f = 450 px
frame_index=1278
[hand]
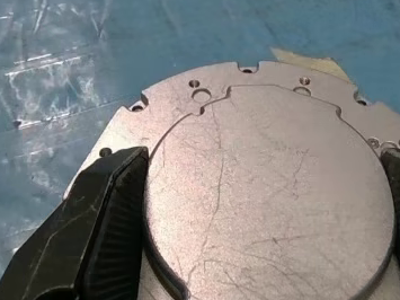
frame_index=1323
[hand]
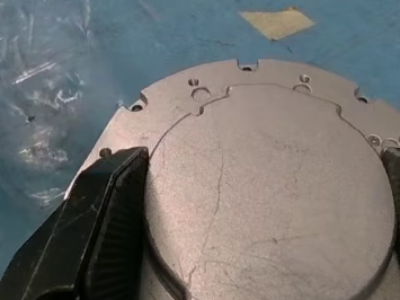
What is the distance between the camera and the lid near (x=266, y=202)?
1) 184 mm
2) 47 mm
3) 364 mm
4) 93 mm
4) 93 mm
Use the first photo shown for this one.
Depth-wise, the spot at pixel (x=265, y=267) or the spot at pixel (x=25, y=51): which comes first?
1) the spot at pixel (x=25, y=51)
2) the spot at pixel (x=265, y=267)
2) the spot at pixel (x=265, y=267)
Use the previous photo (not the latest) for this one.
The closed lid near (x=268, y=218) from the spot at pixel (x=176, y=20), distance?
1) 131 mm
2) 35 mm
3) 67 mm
1) 131 mm
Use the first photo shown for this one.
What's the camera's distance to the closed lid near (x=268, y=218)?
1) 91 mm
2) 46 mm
1) 91 mm
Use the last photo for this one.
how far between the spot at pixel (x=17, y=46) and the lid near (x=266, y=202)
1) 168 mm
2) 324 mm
1) 168 mm
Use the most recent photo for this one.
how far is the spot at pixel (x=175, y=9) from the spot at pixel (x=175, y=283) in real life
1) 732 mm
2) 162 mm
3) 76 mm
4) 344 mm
2) 162 mm
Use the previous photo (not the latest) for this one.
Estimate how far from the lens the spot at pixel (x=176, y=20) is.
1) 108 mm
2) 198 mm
2) 198 mm
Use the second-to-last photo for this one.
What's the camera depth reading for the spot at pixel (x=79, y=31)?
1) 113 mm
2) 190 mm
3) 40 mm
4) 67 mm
2) 190 mm
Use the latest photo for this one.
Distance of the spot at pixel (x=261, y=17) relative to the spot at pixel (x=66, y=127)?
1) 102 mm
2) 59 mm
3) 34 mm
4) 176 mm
1) 102 mm
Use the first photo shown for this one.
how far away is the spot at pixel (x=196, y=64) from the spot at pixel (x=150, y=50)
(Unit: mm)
21 mm
